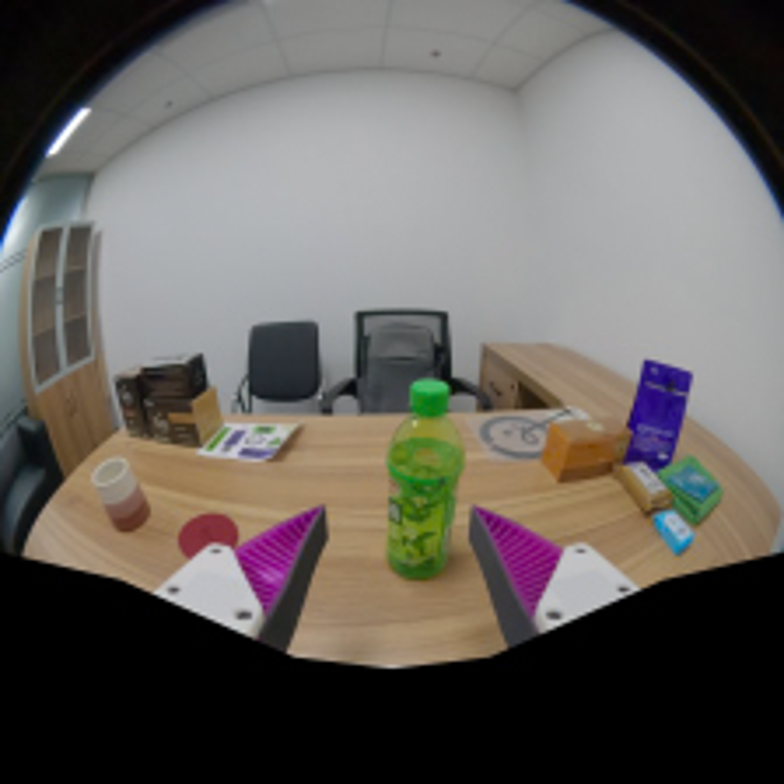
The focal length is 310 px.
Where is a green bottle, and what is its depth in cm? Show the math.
Position in the image: (421, 495)
Edge pixels: (390, 479), (460, 479)
Size in the image = 460 - 390 = 70 px
True size ~ 5.3 cm
Depth = focal length * true size / size in the image = 310 * 5.3 / 70 = 23.5 cm
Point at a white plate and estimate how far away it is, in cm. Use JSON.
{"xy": [523, 435], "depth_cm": 54.1}
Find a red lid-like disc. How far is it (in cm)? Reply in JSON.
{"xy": [211, 530], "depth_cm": 30.2}
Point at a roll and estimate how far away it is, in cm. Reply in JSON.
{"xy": [575, 446], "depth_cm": 38.0}
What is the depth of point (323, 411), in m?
1.030
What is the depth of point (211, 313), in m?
1.549
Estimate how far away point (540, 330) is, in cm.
154.2
